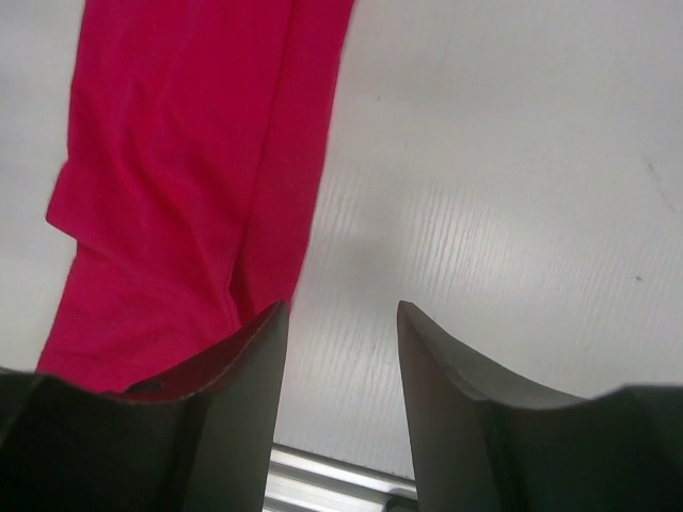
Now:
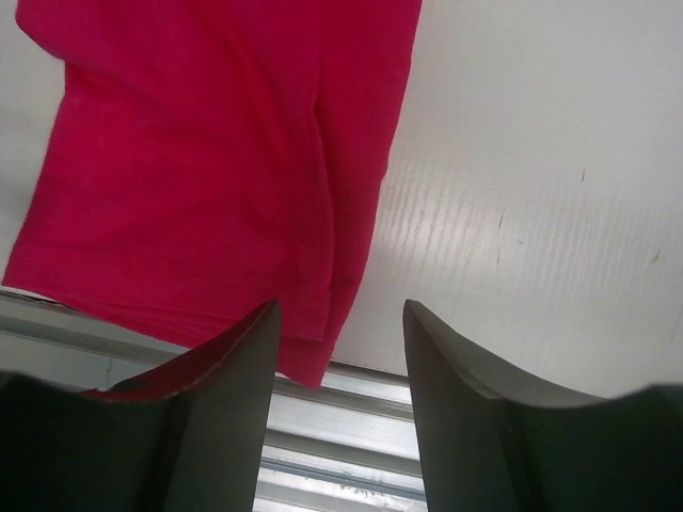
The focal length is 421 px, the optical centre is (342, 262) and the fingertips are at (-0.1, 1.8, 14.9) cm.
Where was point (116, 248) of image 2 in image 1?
[109, 357]
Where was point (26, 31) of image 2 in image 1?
[52, 224]
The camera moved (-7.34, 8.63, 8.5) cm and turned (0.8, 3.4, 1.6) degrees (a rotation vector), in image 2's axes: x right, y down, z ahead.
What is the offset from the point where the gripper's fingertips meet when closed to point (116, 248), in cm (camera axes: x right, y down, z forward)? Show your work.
Match in image 1: (109, 357)
Lens distortion: small
With the camera's turn undone = (109, 357) rotated by (-0.8, -3.4, -1.6) degrees = (77, 374)
Shift in y = 374 - 248 = 126 px
Pixels from centre = 374 - 262 = 112 px
Depth = (focal length * move down - pixels from centre * move ahead) / shift = (421 * 8.63 - 112 * 8.5) / 126 = (3633.23 - 952) / 126 = 2681.23 / 126 = 21.3 cm
Right of the camera = (x - centre x) * depth / focal length = (116 - 342) * 21.3 / 421 = -11.4 cm
Down from the camera = (y - centre y) * depth / focal length = (248 - 262) * 21.3 / 421 = -0.7 cm
Offset = (right, down, depth) - fingertips = (-11.4, -0.7, 21.3) - (-0.1, 1.8, 14.9) = (-11.3, -2.5, 6.4) cm
Would the fingertips close on that exact spot? no
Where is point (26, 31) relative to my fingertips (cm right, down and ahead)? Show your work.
Match in image 1: (52, 224)
Lens distortion: small
With the camera's turn undone = (52, 224) rotated by (-0.8, -3.4, -1.6) degrees = (13, 237)
Shift in y = 237 - 31 = 206 px
Pixels from centre = 237 - 262 = -25 px
Depth = (focal length * move down - pixels from centre * move ahead) / shift = (421 * 8.63 - (-25) * 8.5) / 206 = (3633.23 - (-212.5)) / 206 = 3845.73 / 206 = 18.7 cm
Right of the camera = (x - centre x) * depth / focal length = (26 - 342) * 18.7 / 421 = -14.0 cm
Down from the camera = (y - centre y) * depth / focal length = (31 - 262) * 18.7 / 421 = -10.3 cm
Offset = (right, down, depth) - fingertips = (-14.0, -10.3, 18.7) - (-0.1, 1.8, 14.9) = (-13.9, -12.1, 3.8) cm
Would the fingertips close on that exact spot? no
